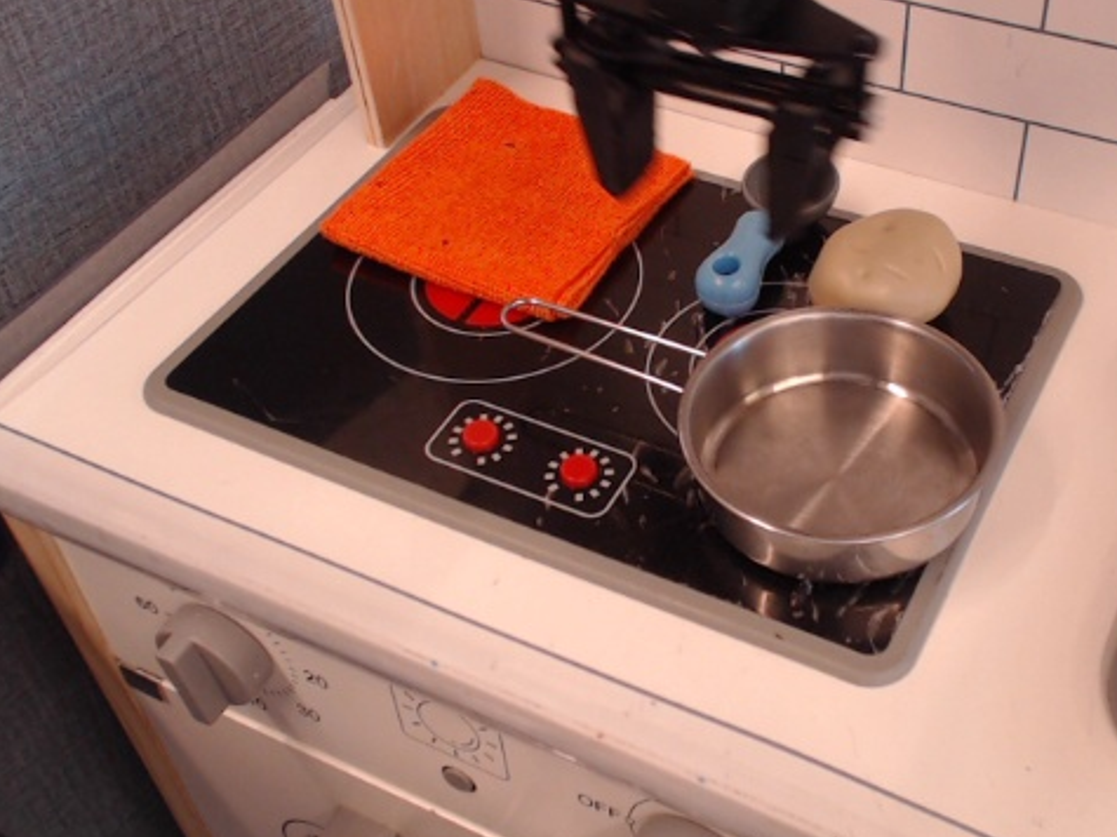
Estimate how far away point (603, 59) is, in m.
0.417
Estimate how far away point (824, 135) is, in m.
0.402
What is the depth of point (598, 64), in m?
0.415
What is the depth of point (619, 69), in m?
0.420
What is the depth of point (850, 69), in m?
0.392
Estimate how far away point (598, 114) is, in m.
0.425
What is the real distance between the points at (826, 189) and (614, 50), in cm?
7.6
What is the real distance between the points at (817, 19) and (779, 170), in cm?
4.3
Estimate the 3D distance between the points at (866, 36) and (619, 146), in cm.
8.6
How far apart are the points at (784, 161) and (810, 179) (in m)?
0.009
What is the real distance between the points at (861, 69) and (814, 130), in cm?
2.1
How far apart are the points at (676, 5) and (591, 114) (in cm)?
4.9
